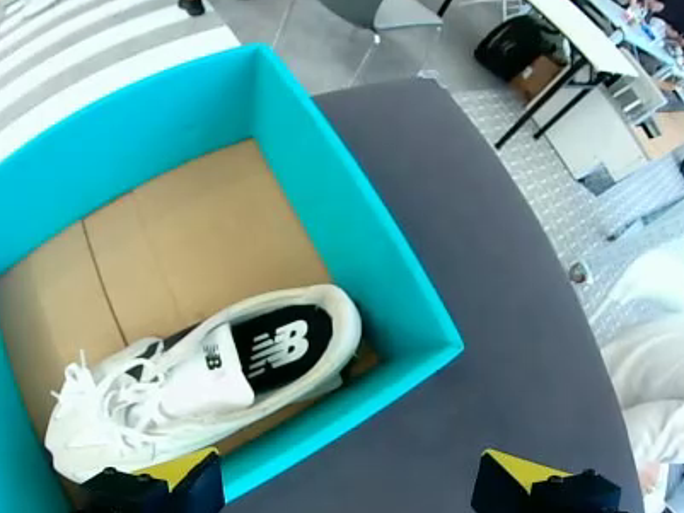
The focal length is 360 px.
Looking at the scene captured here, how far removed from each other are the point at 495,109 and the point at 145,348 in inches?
79.41

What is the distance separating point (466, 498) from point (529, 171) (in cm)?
172.8

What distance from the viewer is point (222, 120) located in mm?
335

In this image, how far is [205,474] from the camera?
8.1cm

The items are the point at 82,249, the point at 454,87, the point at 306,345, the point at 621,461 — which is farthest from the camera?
the point at 454,87

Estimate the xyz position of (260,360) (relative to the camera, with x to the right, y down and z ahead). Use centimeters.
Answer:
(-6.3, 7.8, 26.0)

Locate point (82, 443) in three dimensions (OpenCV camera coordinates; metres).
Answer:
(-0.197, 0.127, 0.188)

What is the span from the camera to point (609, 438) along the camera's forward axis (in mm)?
377

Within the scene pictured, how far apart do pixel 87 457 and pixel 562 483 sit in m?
0.291

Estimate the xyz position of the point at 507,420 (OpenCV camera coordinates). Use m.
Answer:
(0.191, 0.180, 0.348)

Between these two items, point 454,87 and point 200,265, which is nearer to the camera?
point 200,265

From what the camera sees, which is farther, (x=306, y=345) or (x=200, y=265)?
(x=200, y=265)

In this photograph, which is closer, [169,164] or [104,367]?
[104,367]

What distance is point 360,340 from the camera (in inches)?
13.09

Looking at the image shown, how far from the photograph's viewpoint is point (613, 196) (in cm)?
183.4

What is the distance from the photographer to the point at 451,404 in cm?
34.0

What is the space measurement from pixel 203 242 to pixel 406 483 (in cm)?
31.4

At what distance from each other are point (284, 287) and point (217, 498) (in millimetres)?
257

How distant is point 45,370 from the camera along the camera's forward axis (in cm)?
25.3

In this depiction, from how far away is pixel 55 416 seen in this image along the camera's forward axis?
0.198 meters

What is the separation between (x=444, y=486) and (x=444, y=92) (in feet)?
1.790

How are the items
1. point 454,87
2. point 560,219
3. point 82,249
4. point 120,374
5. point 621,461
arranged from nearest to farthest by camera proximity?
point 120,374 < point 82,249 < point 621,461 < point 560,219 < point 454,87

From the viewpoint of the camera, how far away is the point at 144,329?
0.295 meters
